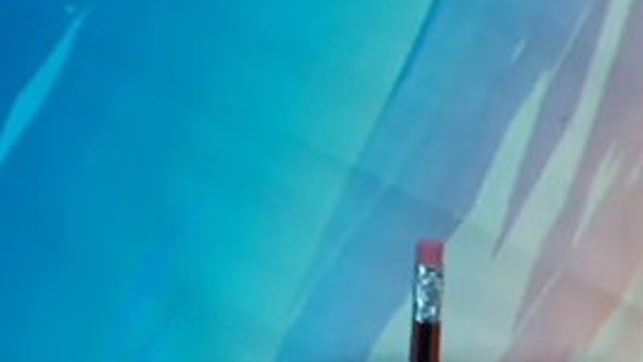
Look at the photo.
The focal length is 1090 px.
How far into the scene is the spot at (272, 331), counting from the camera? 331 mm
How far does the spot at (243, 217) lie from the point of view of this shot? 331 mm
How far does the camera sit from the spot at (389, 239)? 328 mm
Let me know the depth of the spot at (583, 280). 324 mm
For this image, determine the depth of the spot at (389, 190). 327 mm
